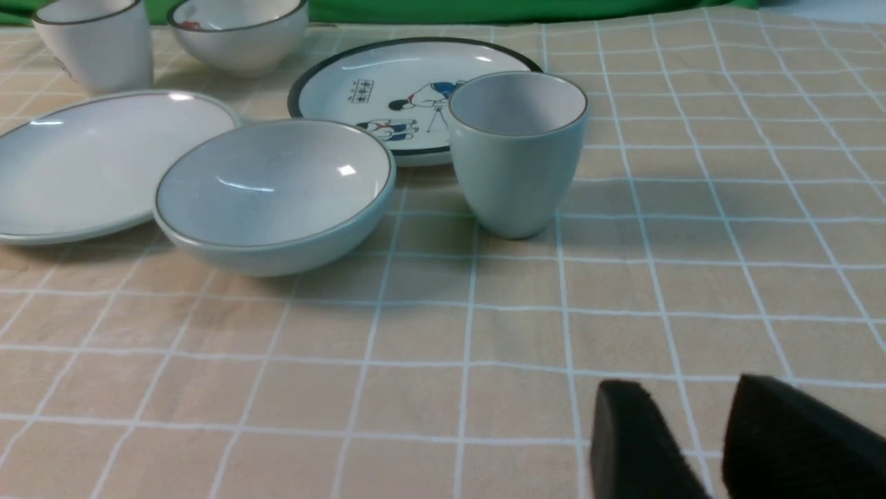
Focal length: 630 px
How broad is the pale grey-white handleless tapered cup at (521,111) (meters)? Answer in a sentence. The width across the pale grey-white handleless tapered cup at (521,111) works out to 0.068 m.
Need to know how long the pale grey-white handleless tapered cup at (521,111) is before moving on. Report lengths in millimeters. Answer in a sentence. End to end, the pale grey-white handleless tapered cup at (521,111) spans about 95 mm.
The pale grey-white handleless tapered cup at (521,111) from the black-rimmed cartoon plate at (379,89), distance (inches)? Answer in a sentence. Going straight from the pale grey-white handleless tapered cup at (521,111) to the black-rimmed cartoon plate at (379,89) covers 7.1 in.
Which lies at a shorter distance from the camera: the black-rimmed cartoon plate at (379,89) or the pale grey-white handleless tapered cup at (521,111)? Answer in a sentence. Comparing how far the black-rimmed cartoon plate at (379,89) and the pale grey-white handleless tapered cup at (521,111) are from the camera, the nearer is the pale grey-white handleless tapered cup.
